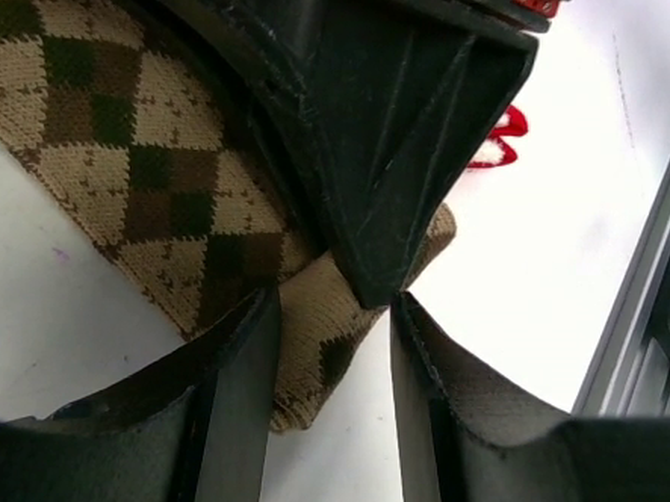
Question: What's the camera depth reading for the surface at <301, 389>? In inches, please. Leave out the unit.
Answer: 6.3

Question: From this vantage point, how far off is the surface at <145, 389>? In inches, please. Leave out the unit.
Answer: 3.4

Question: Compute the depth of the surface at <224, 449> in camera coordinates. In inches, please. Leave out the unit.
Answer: 3.7

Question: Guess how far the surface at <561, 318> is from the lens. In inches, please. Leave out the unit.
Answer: 10.3

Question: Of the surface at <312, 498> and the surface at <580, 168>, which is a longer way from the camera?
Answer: surface at <580, 168>

